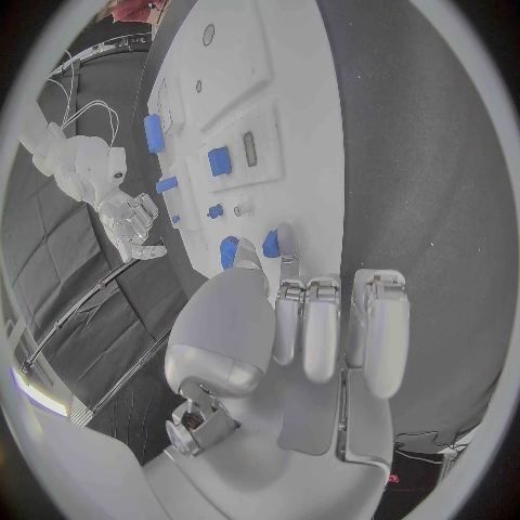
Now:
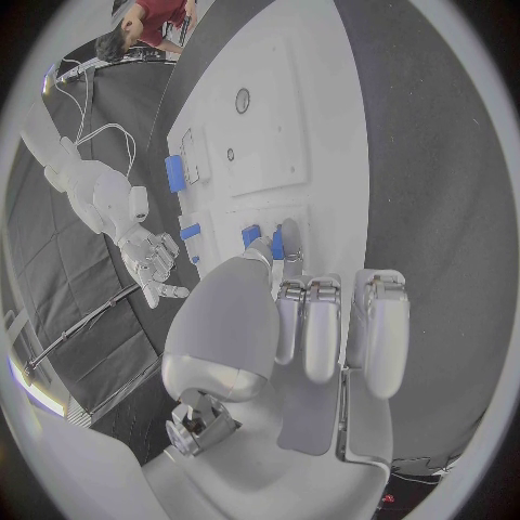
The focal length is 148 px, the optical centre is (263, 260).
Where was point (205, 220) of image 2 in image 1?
[181, 170]
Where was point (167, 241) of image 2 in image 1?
[145, 201]
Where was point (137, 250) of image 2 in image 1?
[114, 211]
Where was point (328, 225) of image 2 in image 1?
[298, 118]
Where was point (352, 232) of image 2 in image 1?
[326, 117]
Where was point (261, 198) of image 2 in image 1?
[229, 119]
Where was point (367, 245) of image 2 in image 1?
[348, 133]
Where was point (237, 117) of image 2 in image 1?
[204, 50]
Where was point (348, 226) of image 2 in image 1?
[320, 112]
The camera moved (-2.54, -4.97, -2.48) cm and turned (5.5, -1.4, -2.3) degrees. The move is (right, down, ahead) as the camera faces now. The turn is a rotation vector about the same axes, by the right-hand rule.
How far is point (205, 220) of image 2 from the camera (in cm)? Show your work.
Same point in image 1: (181, 170)
Lens distortion: too large to triangulate
Estimated depth ~ 24.6 cm
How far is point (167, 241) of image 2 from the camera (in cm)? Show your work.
Same point in image 1: (145, 201)
Lens distortion: too large to triangulate
Estimated depth ~ 27.6 cm
